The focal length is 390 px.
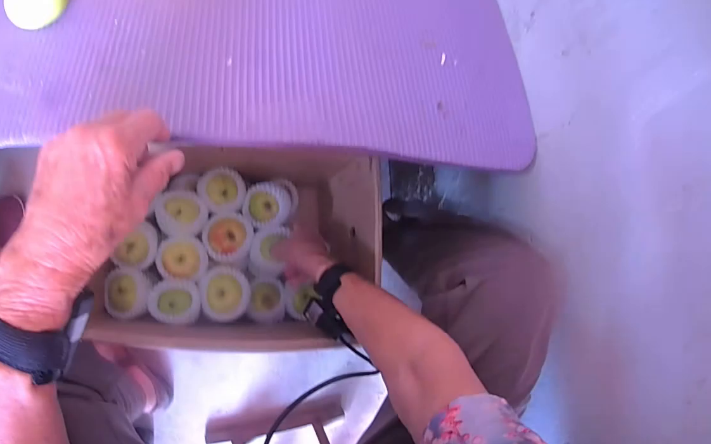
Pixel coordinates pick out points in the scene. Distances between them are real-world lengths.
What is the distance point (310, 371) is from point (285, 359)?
55 millimetres

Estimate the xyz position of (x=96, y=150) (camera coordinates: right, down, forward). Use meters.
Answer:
(-0.138, -0.038, 0.173)

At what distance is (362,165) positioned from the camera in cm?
56.9

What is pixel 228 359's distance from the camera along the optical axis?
665mm

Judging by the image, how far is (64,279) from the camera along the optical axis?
0.161 metres

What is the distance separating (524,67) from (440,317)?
0.326 meters

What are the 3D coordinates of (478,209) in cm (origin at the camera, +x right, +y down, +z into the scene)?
(18.4, -1.7, 56.1)

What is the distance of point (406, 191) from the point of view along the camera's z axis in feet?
2.550

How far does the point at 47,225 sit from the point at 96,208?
0.030 meters

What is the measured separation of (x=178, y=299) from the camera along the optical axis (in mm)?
525

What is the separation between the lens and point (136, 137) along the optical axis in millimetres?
192

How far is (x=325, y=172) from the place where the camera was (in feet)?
2.199

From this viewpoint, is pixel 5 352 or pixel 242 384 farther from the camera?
pixel 242 384

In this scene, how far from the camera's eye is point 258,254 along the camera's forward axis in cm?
60.8

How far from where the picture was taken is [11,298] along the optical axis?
0.141 metres

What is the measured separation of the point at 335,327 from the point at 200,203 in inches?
11.80

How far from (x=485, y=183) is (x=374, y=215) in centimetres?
17.1

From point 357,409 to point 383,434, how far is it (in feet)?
1.190

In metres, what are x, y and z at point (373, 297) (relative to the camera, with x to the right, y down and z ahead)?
(0.021, 0.081, 0.418)
